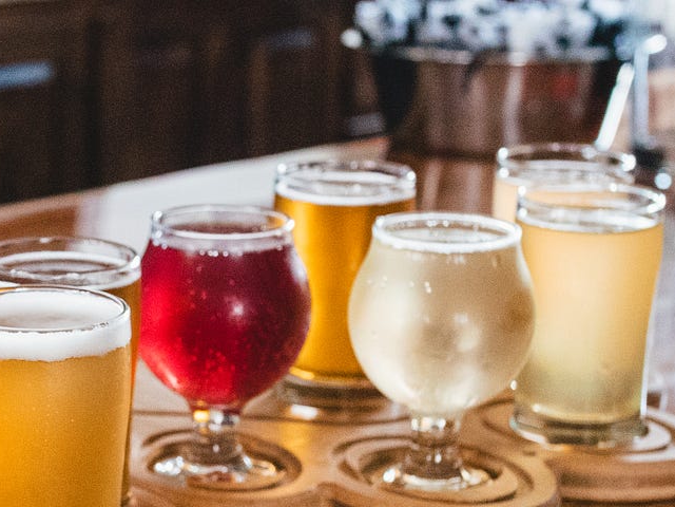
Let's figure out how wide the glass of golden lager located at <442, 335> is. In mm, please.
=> about 71 mm
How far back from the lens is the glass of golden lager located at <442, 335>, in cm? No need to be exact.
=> about 96 cm
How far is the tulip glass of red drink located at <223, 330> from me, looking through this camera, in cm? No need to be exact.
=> about 98 cm
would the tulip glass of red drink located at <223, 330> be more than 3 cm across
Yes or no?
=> yes
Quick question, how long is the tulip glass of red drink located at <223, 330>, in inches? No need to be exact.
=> about 4 in
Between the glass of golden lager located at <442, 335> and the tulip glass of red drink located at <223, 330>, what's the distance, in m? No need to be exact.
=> about 0.09 m
